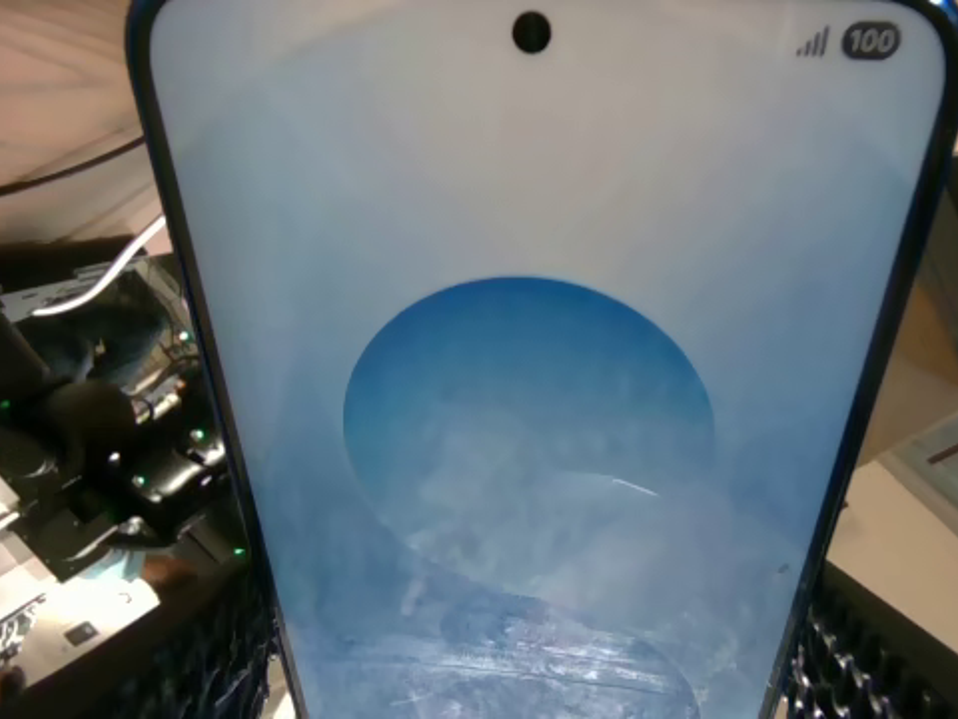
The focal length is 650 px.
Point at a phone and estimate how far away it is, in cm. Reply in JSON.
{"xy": [547, 212], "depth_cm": 6.4}
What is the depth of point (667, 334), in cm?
6.9
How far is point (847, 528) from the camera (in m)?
2.836
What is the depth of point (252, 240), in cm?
6.8
